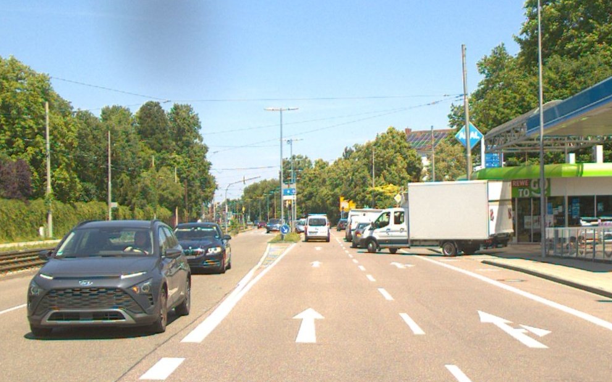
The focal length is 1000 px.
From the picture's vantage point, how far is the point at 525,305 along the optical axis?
1840 cm

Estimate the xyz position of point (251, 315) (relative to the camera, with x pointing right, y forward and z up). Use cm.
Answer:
(-87, 1586, -188)

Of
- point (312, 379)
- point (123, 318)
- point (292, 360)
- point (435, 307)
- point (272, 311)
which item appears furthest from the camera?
point (435, 307)

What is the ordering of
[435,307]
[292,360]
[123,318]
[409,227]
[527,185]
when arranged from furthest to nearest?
[527,185]
[409,227]
[435,307]
[123,318]
[292,360]

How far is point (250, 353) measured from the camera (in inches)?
443

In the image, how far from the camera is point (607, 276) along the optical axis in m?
24.8

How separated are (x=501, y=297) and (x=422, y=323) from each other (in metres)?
5.56

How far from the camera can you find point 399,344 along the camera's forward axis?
40.2ft

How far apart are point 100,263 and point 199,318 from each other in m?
2.54

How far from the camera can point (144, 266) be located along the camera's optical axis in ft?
44.5

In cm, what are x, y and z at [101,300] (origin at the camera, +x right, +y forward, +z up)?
(-263, 1289, -134)

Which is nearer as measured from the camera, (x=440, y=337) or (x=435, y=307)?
(x=440, y=337)

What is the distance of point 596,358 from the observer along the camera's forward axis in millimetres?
11340

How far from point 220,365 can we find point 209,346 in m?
1.52

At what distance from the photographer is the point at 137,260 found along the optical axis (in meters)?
13.6

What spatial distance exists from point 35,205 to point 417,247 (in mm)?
39859

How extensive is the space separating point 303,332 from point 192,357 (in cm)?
279

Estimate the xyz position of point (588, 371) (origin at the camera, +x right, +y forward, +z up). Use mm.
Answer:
(2956, 10280, -1797)

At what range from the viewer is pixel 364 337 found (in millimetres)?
12896

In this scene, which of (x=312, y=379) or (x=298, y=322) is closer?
(x=312, y=379)

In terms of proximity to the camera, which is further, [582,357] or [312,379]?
[582,357]

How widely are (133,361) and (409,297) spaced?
10026mm

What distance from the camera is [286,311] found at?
54.1 ft
